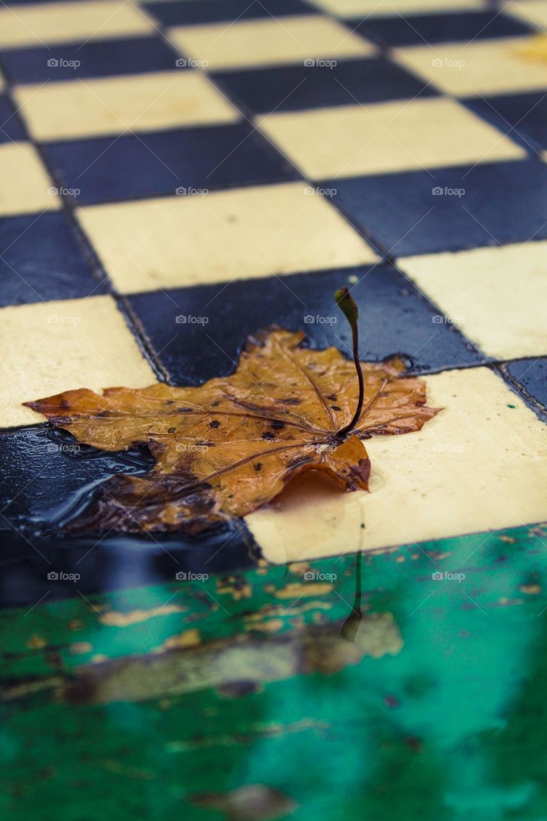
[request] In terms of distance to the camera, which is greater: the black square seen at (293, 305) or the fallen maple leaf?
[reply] the black square
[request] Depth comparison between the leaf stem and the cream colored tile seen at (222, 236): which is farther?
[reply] the cream colored tile
